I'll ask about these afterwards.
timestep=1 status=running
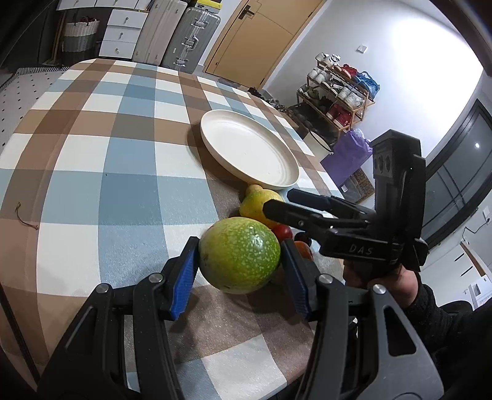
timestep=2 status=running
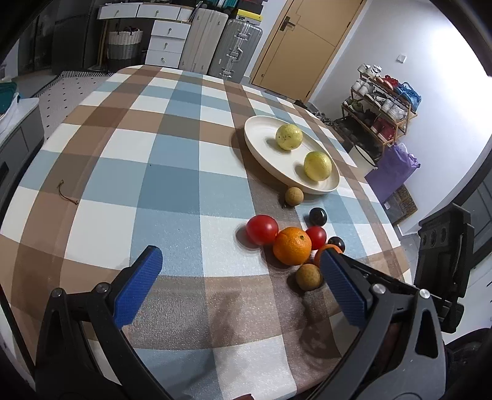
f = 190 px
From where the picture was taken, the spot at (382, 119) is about 1.309 m away.
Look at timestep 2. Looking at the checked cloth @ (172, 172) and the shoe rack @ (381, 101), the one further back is the shoe rack.
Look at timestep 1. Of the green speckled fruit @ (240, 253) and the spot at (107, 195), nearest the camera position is the green speckled fruit @ (240, 253).
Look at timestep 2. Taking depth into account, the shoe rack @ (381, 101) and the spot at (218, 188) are 1.882 m apart.
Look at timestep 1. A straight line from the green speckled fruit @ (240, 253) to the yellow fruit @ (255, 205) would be 0.135 m long.
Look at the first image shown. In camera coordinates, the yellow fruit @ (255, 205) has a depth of 0.229 m.
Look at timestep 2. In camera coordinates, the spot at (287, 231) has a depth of 0.206 m.
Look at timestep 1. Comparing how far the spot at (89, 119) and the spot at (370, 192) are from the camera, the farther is the spot at (370, 192).
